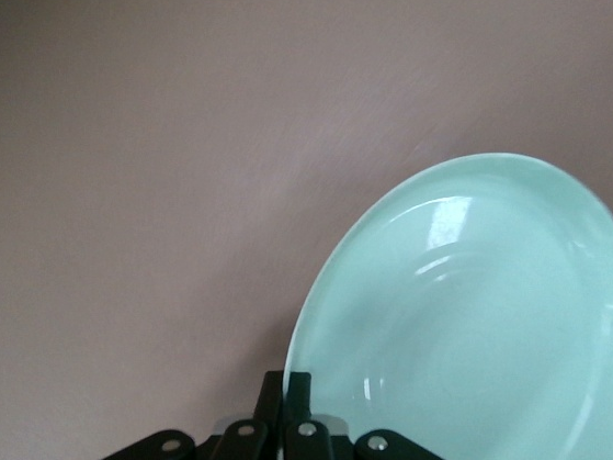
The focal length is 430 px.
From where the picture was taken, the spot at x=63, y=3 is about 21.9 cm away.
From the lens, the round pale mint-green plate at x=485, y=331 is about 17.1 cm away.
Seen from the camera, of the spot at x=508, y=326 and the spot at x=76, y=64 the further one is the spot at x=76, y=64.
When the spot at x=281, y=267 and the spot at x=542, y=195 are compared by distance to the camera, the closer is the spot at x=542, y=195.
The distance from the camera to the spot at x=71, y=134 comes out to 22.1 cm.
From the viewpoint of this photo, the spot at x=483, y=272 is 16.7 cm away.
